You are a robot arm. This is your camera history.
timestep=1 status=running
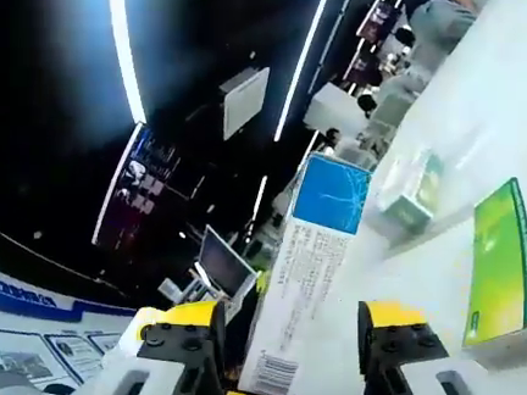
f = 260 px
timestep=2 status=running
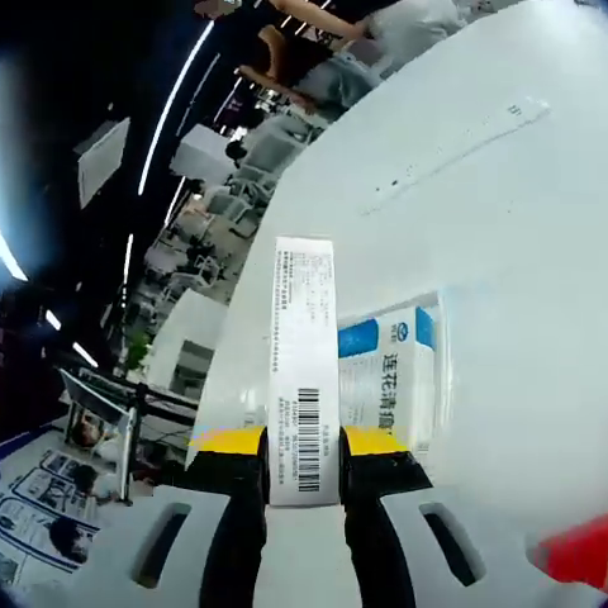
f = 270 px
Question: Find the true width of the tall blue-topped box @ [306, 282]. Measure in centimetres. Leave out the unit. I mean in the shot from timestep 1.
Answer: 2.6

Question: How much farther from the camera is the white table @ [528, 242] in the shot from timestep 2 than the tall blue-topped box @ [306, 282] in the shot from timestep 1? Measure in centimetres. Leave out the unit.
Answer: 3.7

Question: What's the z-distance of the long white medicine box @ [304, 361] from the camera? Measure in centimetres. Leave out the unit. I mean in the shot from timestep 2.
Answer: 11.0

